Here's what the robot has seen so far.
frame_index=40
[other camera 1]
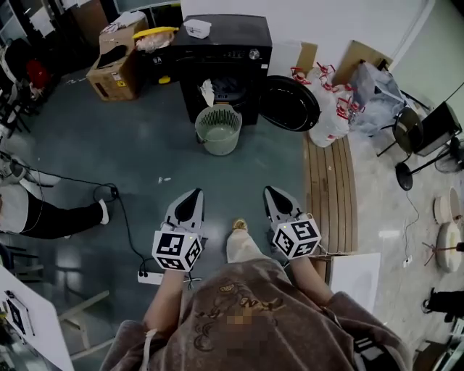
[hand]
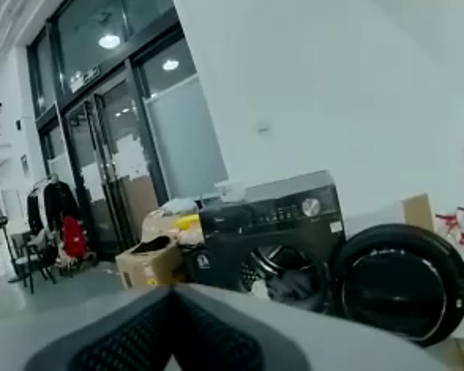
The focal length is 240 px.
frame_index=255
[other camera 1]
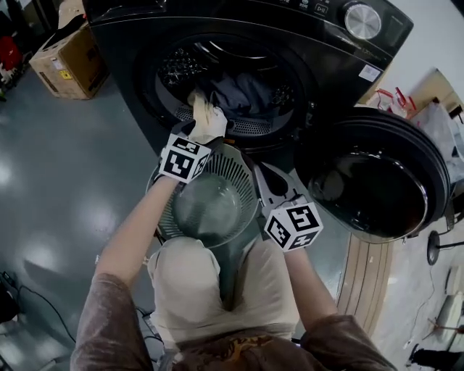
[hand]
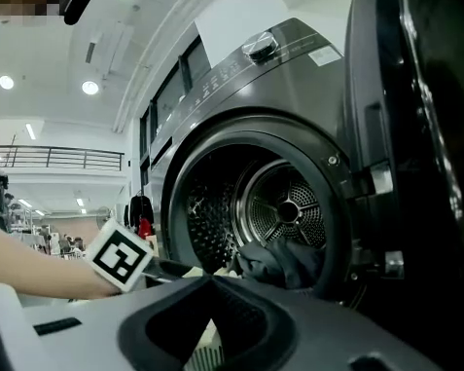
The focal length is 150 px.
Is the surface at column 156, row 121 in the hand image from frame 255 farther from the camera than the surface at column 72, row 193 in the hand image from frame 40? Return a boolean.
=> true
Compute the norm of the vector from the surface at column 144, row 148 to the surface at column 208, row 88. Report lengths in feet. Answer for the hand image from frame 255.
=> around 15.3 ft
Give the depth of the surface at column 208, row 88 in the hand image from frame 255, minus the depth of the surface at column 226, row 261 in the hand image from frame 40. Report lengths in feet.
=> -2.5 ft
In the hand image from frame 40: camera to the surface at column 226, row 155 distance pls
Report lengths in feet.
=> around 6.3 ft
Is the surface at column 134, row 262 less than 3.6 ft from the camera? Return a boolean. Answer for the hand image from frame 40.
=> false
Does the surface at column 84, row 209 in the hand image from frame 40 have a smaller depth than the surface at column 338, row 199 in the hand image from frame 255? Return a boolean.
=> false
